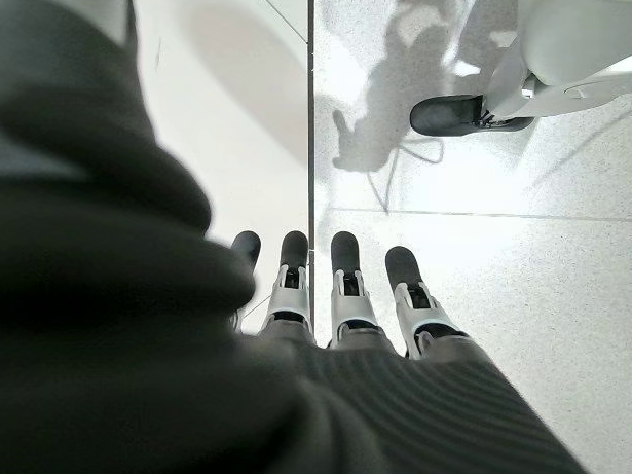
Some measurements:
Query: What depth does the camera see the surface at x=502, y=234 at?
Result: 56.9 cm
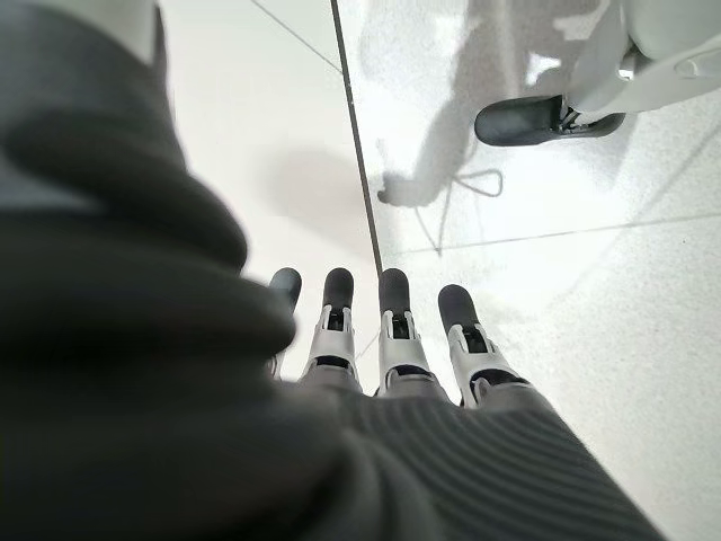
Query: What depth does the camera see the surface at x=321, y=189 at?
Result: 40.6 cm
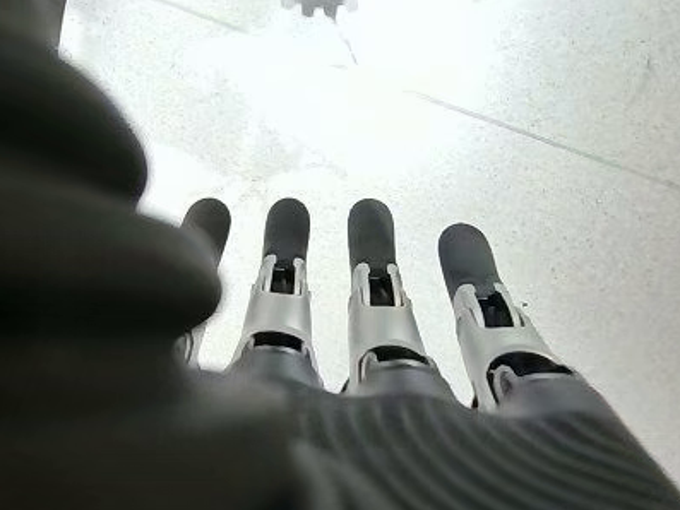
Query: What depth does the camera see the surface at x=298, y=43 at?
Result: 53.3 cm
